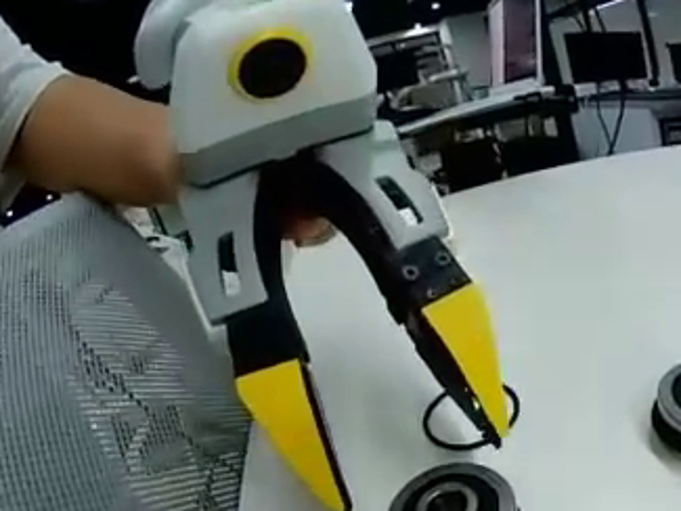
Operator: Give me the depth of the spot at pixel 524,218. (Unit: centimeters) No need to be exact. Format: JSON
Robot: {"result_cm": 40}
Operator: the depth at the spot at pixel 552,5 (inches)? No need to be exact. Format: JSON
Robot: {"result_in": 143}
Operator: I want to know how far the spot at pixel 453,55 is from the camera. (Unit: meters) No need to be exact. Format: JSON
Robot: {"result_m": 4.16}
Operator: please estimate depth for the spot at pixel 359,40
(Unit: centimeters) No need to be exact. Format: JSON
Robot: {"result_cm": 15}
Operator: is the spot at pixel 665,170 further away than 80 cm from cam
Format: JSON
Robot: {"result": false}
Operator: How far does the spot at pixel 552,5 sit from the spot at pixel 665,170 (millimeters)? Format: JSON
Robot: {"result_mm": 4342}
